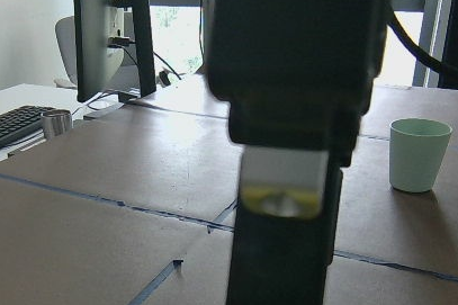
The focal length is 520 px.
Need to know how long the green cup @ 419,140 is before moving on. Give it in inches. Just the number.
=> 4.0
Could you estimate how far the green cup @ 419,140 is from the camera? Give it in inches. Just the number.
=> 25.6
